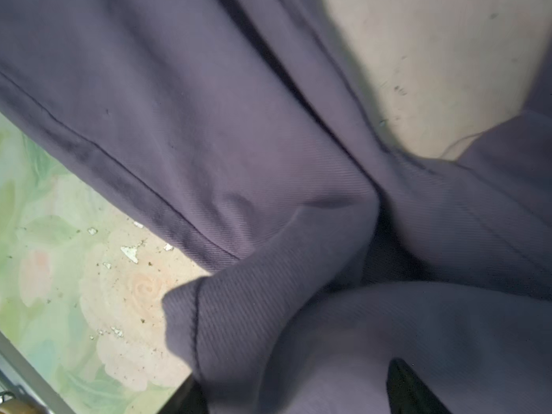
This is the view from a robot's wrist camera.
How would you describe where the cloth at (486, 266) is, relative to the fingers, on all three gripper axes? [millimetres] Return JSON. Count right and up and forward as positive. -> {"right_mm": 104, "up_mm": 2, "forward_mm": 55}
